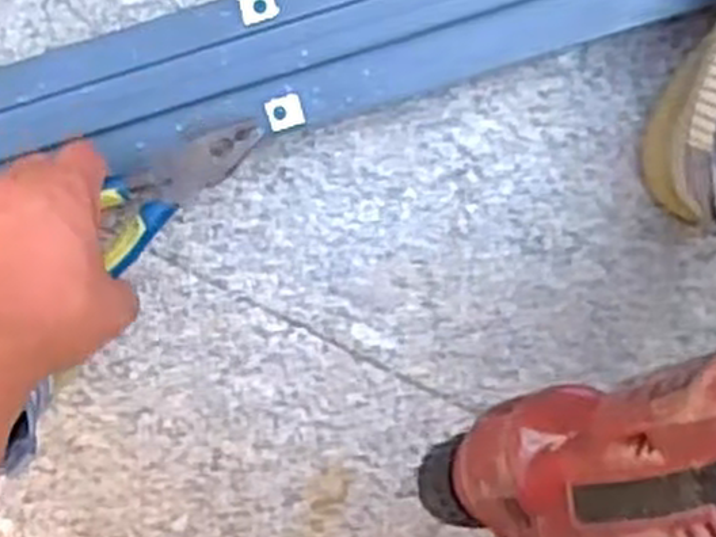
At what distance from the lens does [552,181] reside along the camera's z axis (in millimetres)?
712

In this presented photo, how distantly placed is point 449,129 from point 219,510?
0.971 feet

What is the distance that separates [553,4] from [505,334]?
210 millimetres

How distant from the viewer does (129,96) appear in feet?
2.112

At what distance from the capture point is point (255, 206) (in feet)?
2.307

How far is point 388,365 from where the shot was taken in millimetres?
708

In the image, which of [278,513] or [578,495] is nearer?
[578,495]

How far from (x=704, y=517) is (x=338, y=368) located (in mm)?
431

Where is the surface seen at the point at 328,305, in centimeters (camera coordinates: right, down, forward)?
(-2.1, 2.5, 70.5)

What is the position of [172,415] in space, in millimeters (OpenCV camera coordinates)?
(-125, 99, 702)

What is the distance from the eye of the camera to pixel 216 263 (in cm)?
69.9

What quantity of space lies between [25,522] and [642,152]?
473 millimetres

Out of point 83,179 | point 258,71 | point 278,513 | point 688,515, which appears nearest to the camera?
point 688,515

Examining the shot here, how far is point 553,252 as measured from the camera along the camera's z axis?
71.4 cm

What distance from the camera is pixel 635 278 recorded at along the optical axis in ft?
2.363

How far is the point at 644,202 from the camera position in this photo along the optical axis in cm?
71.4

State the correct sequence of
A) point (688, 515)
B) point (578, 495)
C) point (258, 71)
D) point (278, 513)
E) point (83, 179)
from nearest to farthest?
point (688, 515), point (578, 495), point (83, 179), point (258, 71), point (278, 513)

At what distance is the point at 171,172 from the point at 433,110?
197mm

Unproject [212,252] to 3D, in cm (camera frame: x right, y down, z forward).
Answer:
(-9.7, -1.0, 69.9)

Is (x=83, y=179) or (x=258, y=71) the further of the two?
(x=258, y=71)

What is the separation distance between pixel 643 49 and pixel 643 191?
0.092 metres

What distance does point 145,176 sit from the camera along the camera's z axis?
590mm
